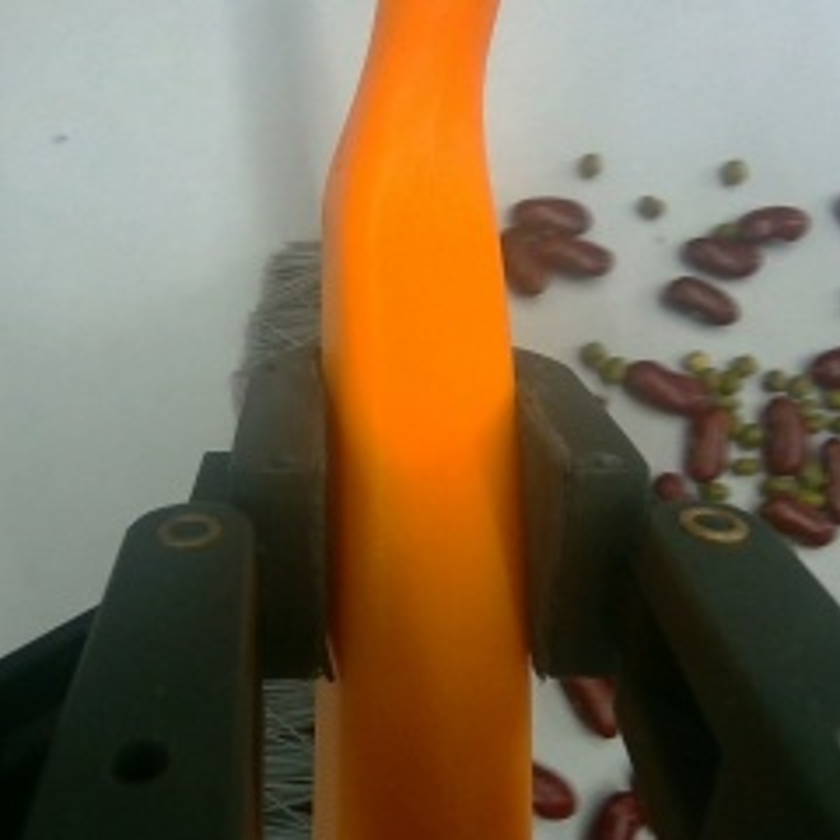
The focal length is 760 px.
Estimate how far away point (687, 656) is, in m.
0.063
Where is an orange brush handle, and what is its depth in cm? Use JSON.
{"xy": [425, 708], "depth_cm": 8.3}
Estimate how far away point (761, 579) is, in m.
0.066
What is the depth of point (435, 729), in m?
0.083
